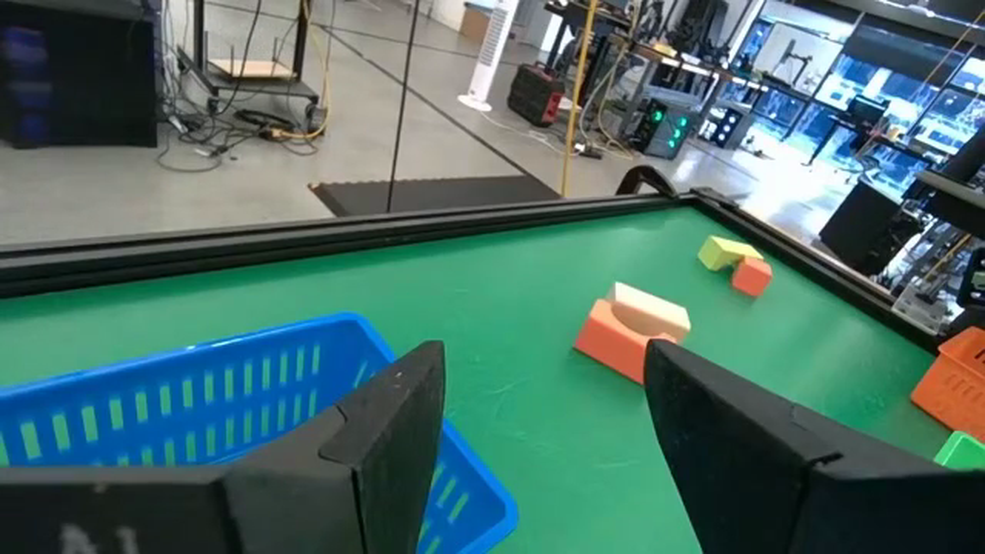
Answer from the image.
To aim the arm at the blue bin at (182,407), jog it 5.0 inches left and 2.0 inches down.
In the gripper's forward direction, the gap from the tips to the blue bin at (182,407) measures 2.4 inches.
